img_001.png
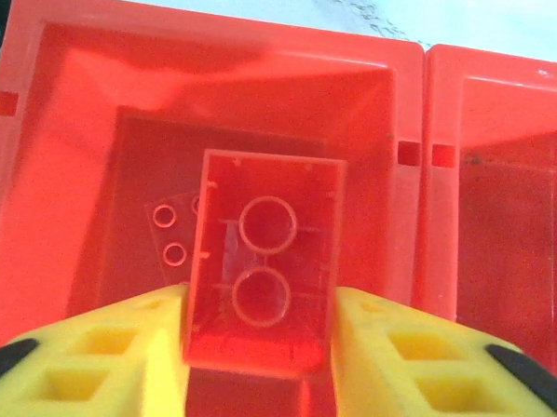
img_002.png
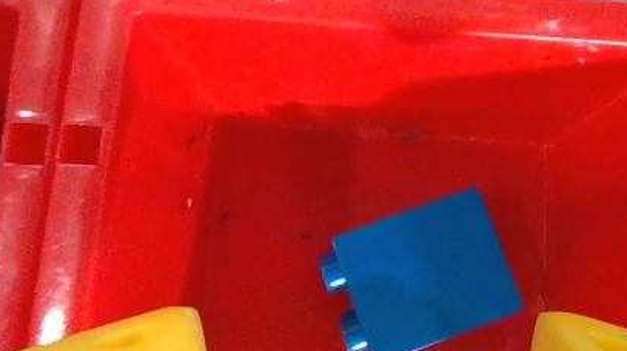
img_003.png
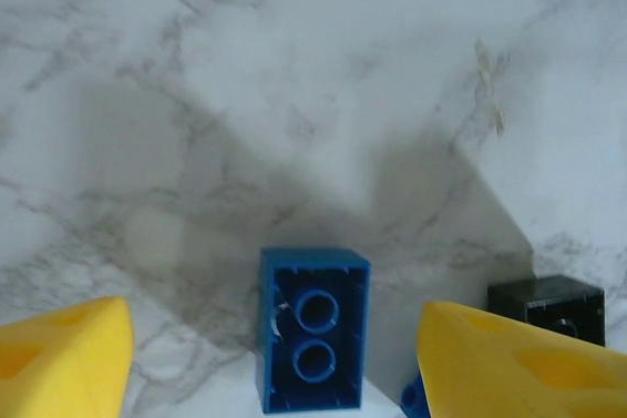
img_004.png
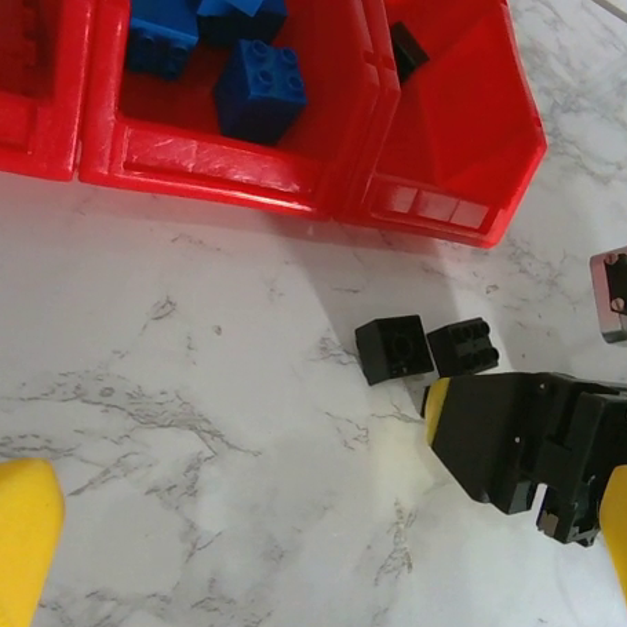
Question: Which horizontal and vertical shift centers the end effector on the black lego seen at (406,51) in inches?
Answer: right by 1.8 in, then up by 2.2 in

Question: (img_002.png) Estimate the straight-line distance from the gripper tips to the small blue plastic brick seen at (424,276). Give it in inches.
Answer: about 2.0 in

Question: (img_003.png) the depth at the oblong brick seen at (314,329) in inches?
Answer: about 5.1 in

